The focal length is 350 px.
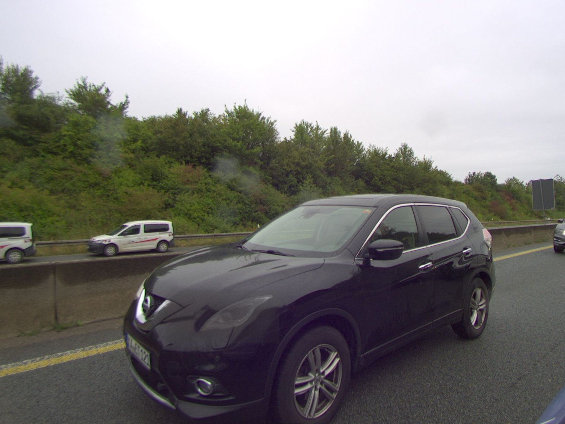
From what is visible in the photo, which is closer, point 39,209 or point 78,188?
point 39,209

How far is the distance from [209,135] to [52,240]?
1802 cm

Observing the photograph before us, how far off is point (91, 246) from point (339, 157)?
3527 cm

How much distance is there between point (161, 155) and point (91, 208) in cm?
877

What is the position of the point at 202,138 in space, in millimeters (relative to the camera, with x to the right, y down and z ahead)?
(-7983, -7092, 35485)

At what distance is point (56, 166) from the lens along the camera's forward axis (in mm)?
28421

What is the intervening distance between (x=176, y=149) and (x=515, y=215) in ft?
235

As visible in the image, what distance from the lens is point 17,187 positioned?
25.4 meters

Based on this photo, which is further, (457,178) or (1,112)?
(457,178)

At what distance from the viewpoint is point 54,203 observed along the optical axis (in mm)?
25210

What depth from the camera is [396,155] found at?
5517 cm

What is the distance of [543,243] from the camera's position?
15.3m

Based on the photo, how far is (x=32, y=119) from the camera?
30145 mm

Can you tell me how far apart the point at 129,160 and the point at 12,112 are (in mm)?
8750

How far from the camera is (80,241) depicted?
20.7 metres

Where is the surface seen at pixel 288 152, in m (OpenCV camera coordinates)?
(0.82, -6.92, 42.24)

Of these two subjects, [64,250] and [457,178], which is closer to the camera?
[64,250]

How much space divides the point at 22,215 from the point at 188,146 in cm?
1495

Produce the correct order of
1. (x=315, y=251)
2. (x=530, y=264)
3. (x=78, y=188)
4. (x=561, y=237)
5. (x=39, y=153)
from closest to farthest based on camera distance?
(x=315, y=251) < (x=530, y=264) < (x=561, y=237) < (x=78, y=188) < (x=39, y=153)

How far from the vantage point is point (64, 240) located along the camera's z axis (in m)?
20.3

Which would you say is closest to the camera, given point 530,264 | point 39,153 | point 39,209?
point 530,264

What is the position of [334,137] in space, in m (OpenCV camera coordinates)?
(7.41, -9.98, 48.63)

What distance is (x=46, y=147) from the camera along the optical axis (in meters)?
29.8
